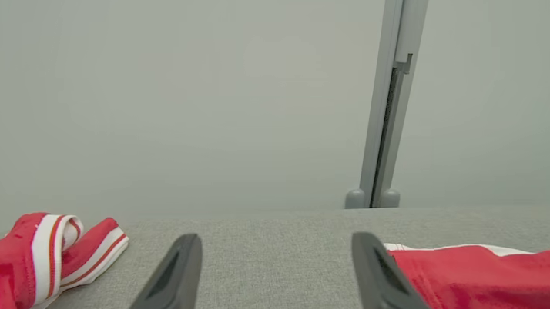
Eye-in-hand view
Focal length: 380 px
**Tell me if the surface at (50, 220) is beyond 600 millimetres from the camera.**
No

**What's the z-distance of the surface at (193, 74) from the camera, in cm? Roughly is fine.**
68 centimetres

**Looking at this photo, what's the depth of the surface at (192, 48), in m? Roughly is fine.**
0.67 metres

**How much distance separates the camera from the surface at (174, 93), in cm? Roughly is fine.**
69 centimetres

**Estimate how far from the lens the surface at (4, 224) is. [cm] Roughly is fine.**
75 centimetres

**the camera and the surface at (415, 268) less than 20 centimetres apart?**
No

